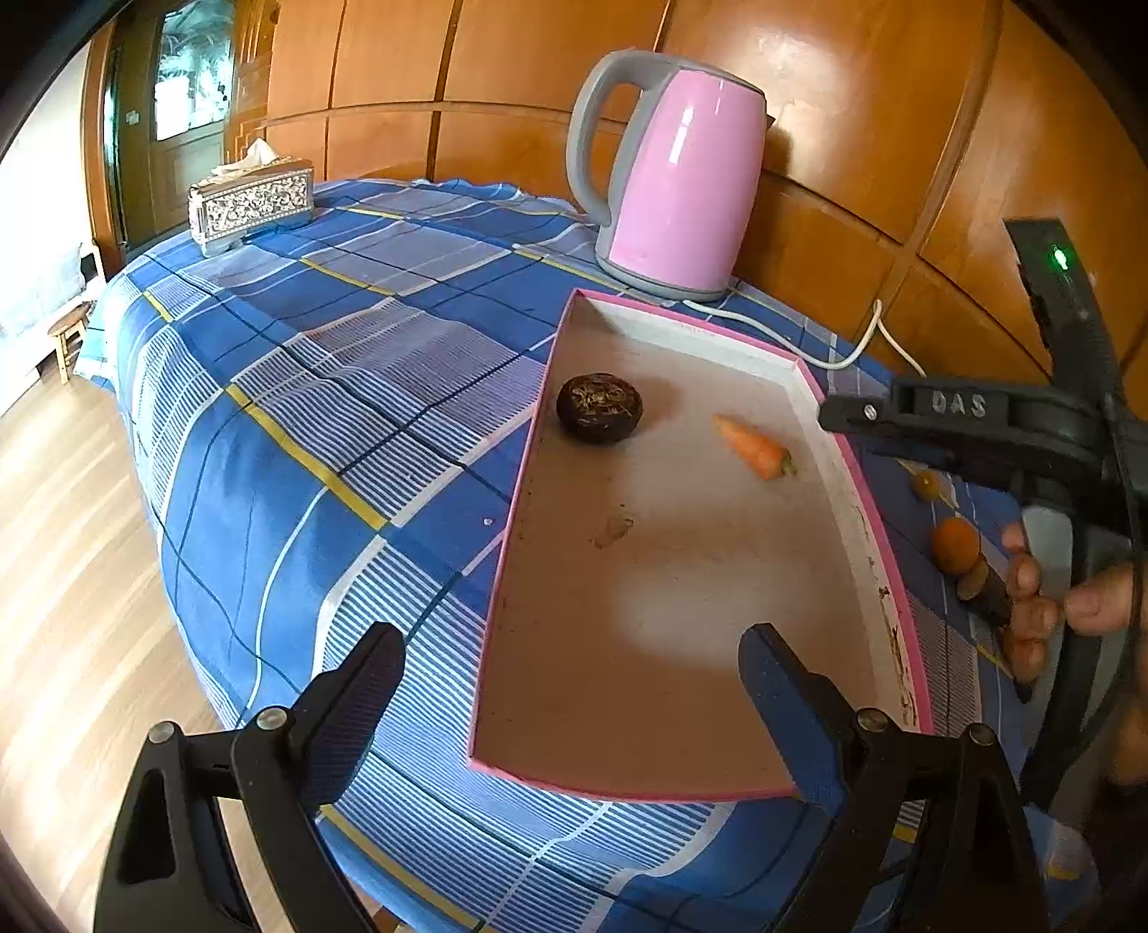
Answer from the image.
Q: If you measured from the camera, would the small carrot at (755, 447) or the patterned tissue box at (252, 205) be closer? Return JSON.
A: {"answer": "small carrot"}
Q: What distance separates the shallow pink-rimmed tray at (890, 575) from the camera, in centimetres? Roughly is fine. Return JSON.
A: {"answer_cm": 18}
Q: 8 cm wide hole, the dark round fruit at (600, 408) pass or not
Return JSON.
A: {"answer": true}
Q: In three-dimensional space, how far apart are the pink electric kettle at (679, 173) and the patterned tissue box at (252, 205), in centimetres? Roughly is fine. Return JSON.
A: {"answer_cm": 49}
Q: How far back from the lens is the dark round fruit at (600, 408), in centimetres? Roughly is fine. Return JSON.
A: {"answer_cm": 21}
